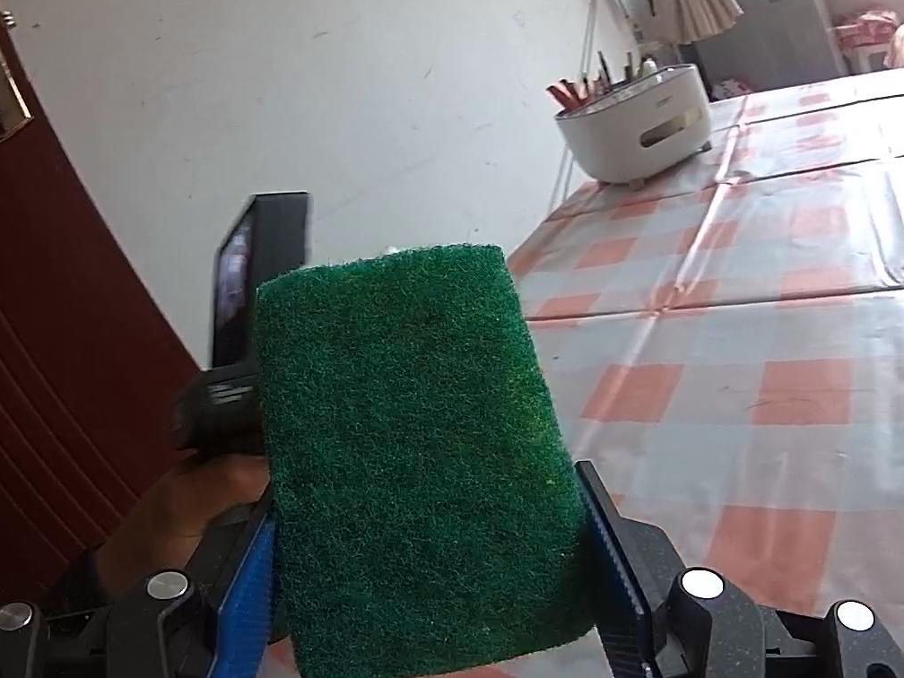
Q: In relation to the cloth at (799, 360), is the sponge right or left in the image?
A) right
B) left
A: B
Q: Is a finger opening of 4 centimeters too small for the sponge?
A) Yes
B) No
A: A
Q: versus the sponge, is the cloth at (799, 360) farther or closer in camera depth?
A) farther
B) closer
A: A
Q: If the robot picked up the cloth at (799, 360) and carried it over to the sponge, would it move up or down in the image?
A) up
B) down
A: B
